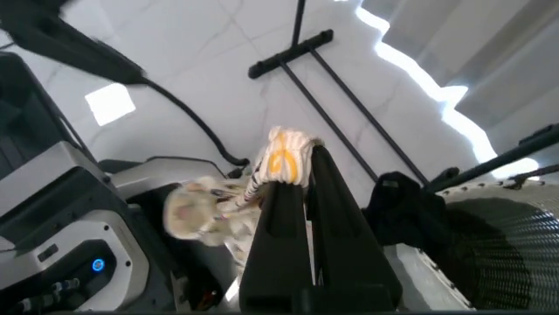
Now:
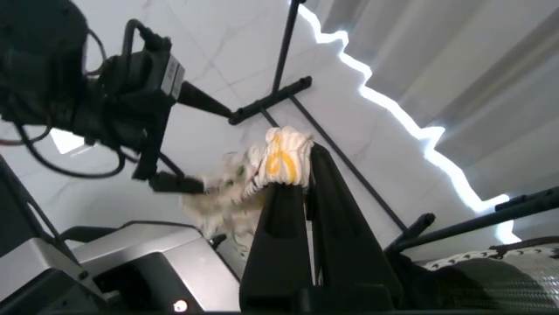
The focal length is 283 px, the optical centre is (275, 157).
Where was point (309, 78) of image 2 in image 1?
[330, 31]
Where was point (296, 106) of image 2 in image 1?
[317, 60]
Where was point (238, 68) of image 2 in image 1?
[259, 24]
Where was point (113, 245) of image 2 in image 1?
[138, 175]
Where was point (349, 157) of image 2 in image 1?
[370, 112]
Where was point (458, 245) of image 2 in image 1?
hidden
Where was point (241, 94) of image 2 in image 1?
[261, 49]
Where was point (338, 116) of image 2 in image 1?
[360, 71]
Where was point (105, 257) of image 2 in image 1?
[130, 185]
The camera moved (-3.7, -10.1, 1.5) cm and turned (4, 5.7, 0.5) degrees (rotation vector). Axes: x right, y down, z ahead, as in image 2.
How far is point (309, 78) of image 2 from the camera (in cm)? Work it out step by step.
Same point in image 1: (330, 31)
Lens distortion: small
With the camera's turn undone = (330, 31) rotated by (-4, -5.7, -0.5) degrees = (299, 55)
Parallax in y = 55 - 78 = -23 px
Pixels from centre = 55 - 157 = -102 px
Depth = (focal length * move down - pixels from centre * move ahead) / parallax = (283 * (-10.1) - (-102) * 1.5) / (-23) = (-2858.3 - (-153)) / (-23) = -2705.3 / (-23) = 117.6 cm
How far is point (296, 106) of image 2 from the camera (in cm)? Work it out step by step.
Same point in image 1: (317, 60)
Lens distortion: small
With the camera's turn undone = (317, 60) rotated by (-4, -5.7, -0.5) degrees = (287, 82)
Parallax in y = 82 - 106 = -24 px
Pixels from centre = 82 - 157 = -75 px
Depth = (focal length * move down - pixels from centre * move ahead) / parallax = (283 * (-10.1) - (-75) * 1.5) / (-24) = (-2858.3 - (-112.5)) / (-24) = -2745.8 / (-24) = 114.4 cm
